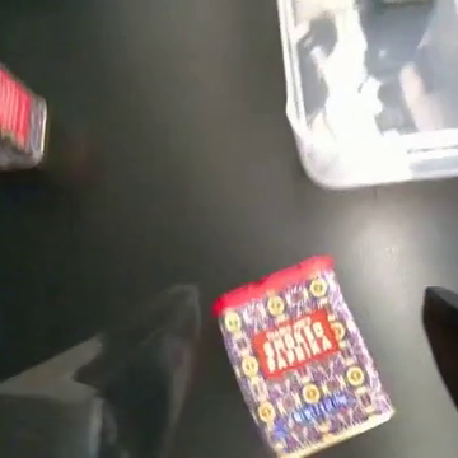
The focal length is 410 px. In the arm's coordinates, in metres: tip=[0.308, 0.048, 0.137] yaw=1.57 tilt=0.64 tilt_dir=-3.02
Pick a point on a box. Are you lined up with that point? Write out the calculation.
Box: at (302, 356)
Going straight down, the gripper lands at: (310, 321)
Error right in the picture: about -0.004 m
Error up in the picture: about -0.016 m
Picture right, in the arm's axes = (cos(yaw), sin(yaw)) = (cos(1.57), sin(1.57)) = (0.001, 1.000)
Picture up, in the arm's axes = (-sin(yaw), cos(yaw)) = (-1.000, 0.001)
Move = error right * picture right + error up * picture up = -0.004 * (0.001, 1.000) + (-0.016) * (-1.000, 0.001) = (0.016, -0.004) m
Target = tip + move = (0.308, 0.048) + (0.016, -0.004) = (0.324, 0.044) m
Length of the move = sqrt(0.016^2 + (-0.004)^2) = 0.016 m
Lined up (within 0.02 m)? 0.016 < 0.02, so yes
